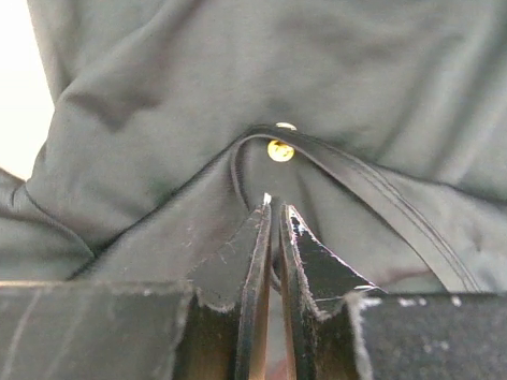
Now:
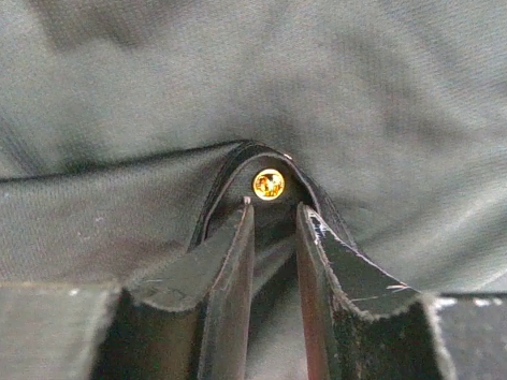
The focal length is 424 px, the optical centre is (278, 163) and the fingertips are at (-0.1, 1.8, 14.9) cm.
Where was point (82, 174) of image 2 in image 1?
[164, 204]
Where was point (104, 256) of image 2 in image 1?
[205, 251]
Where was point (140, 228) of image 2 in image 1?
[216, 219]
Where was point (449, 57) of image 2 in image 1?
out of view
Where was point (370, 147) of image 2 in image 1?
[344, 85]
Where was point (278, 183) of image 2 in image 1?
[287, 145]
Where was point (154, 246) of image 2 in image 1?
[231, 228]
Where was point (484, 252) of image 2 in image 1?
[470, 115]
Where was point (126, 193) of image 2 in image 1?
[197, 203]
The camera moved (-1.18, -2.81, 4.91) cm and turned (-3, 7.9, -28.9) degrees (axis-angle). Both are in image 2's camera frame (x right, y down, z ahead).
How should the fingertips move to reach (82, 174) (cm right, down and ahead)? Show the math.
Match in image 1: (164, 204)
Lens distortion: small
With the camera's turn undone = (164, 204) rotated by (3, -7.9, 28.9) degrees = (100, 106)
Shift in y = 106 − 174 = -68 px
Pixels from centre = 106 − 163 = -57 px
Depth = (focal length × move down − pixels from centre × move ahead) ÷ shift = (424 × (-2.81) − (-57) × 4.91) ÷ (-68) = (-1191.44 − (-279.87)) ÷ (-68) = -911.57 ÷ (-68) = 13.4 cm
Right of the camera = (x − centre x) × depth ÷ focal length = (82 − 278) × 13.4 ÷ 424 = -6.2 cm
Down from the camera = (y − centre y) × depth ÷ focal length = (174 − 163) × 13.4 ÷ 424 = 0.3 cm
Offset = (right, down, depth) − fingertips = (-6.2, 0.3, 13.4) − (-0.1, 1.8, 14.9) = (-6.1, -1.5, -1.5) cm
Between the fingers? no
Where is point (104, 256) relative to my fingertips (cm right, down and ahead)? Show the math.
Match in image 1: (205, 251)
Lens distortion: small
With the camera's turn undone = (205, 251) rotated by (3, -7.9, 28.9) degrees = (117, 170)
Shift in y = 170 − 256 = -86 px
Pixels from centre = 170 − 163 = 7 px
Depth = (focal length × move down − pixels from centre × move ahead) ÷ shift = (424 × (-2.81) − 7 × 4.91) ÷ (-86) = (-1191.44 − 34.37) ÷ (-86) = -1225.81 ÷ (-86) = 14.3 cm
Right of the camera = (x − centre x) × depth ÷ focal length = (104 − 278) × 14.3 ÷ 424 = -5.9 cm
Down from the camera = (y − centre y) × depth ÷ focal length = (256 − 163) × 14.3 ÷ 424 = 3.1 cm
Offset = (right, down, depth) − fingertips = (-5.9, 3.1, 14.3) − (-0.1, 1.8, 14.9) = (-5.8, 1.3, -0.6) cm
Between the fingers? no
